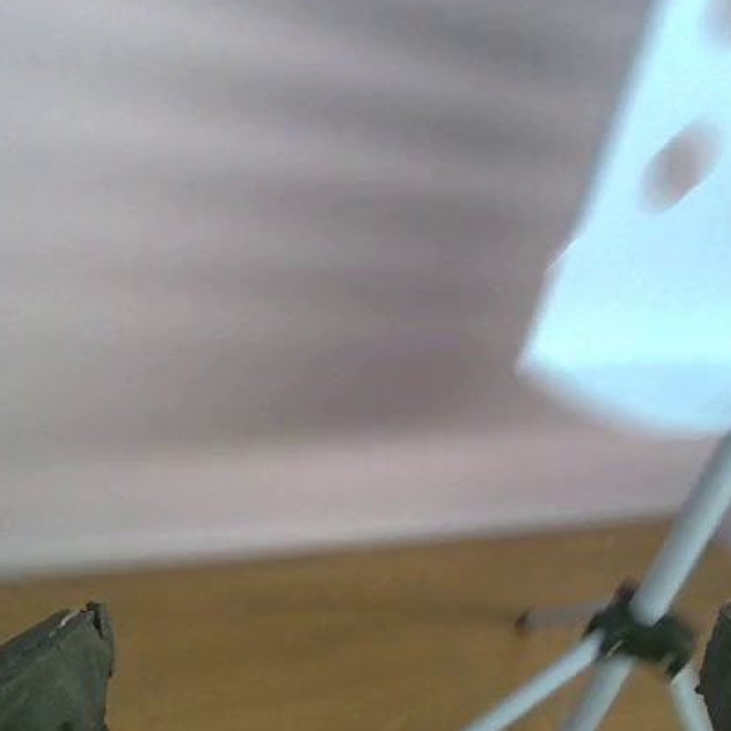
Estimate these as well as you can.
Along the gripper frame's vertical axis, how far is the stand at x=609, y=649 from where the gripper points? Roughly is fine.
Go 24 centimeters down.
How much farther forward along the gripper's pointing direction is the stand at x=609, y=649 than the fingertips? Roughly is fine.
Roughly 24 centimeters ahead of the tips.
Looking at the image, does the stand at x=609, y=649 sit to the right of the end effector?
Yes.
